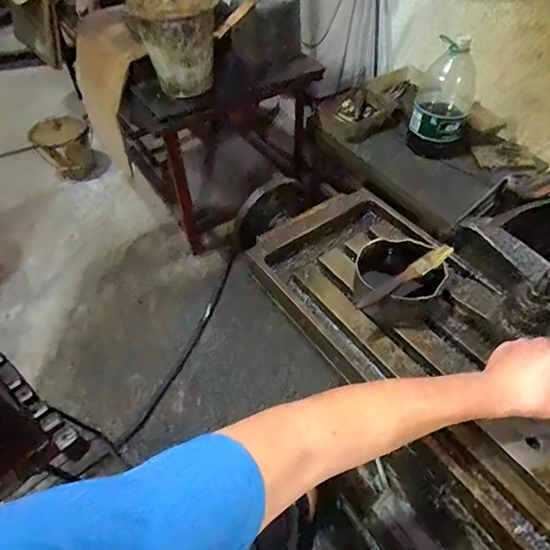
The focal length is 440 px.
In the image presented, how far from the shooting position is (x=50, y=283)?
1.809 meters

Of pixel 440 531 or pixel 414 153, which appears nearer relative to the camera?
pixel 440 531

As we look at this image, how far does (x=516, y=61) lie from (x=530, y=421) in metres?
1.480

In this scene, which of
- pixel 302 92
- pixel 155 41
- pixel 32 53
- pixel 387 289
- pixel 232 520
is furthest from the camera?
pixel 32 53

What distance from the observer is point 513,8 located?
1383mm

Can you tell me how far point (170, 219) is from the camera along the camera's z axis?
1.919m

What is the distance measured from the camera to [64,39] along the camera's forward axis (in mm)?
2128

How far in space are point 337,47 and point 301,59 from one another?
0.523 metres

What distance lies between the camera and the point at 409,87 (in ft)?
5.452

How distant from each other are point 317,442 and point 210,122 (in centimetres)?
163.8

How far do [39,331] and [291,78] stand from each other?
1343 millimetres

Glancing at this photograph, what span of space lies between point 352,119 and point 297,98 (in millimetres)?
235

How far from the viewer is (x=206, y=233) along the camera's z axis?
190.3 cm

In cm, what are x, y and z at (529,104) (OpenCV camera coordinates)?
(93.8, -63.1, 156.9)

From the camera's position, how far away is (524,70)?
4.903 feet

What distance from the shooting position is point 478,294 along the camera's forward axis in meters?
0.550

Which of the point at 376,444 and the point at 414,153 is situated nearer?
the point at 376,444

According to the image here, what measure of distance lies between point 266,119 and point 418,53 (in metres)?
0.746

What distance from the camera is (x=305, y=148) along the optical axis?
174.6 centimetres

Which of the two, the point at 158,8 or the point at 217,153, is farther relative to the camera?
the point at 217,153

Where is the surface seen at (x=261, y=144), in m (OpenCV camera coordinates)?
(-0.062, -0.594, 1.948)

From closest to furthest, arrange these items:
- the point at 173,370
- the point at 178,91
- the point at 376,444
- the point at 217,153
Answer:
the point at 376,444, the point at 178,91, the point at 173,370, the point at 217,153

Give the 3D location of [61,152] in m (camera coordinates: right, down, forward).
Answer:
(-0.976, -0.561, 1.974)
